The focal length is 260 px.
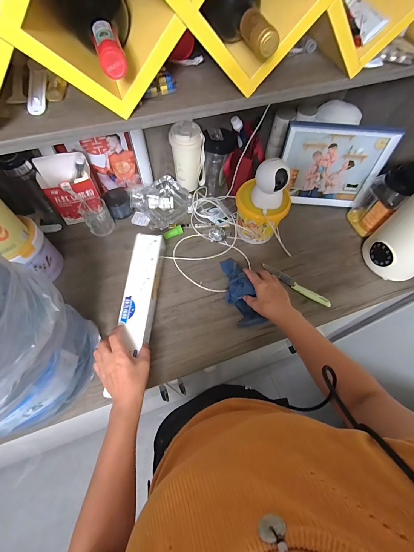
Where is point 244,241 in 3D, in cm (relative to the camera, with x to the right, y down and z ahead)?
(10.4, -9.7, 72.4)

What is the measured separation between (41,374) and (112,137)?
1.831 ft

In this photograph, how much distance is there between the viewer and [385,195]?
0.655 m

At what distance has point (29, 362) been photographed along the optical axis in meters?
0.343

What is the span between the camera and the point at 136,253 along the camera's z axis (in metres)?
0.575

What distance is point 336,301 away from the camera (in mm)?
650

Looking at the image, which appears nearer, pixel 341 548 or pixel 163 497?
pixel 341 548

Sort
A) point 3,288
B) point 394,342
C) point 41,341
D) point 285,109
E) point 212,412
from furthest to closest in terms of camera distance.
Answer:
1. point 394,342
2. point 285,109
3. point 212,412
4. point 41,341
5. point 3,288

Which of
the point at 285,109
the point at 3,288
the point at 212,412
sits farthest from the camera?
the point at 285,109

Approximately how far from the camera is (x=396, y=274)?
0.653 metres

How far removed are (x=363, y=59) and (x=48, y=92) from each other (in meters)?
0.478

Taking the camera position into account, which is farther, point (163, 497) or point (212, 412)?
point (212, 412)

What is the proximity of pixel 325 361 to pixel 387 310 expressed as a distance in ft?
1.971

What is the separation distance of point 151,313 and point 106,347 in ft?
0.365

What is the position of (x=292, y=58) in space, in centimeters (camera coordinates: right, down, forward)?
(14.8, -37.8, 45.0)

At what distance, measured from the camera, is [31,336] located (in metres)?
0.347

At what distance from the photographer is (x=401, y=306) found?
33.04 inches

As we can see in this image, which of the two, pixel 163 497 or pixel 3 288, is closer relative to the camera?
pixel 163 497

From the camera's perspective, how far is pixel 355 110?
2.384 feet

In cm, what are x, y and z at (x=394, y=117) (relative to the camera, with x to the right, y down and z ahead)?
(48.7, -41.1, 67.1)

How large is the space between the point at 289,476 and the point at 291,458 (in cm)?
1.9

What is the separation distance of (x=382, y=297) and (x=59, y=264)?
0.836 m

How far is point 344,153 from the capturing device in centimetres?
68.0
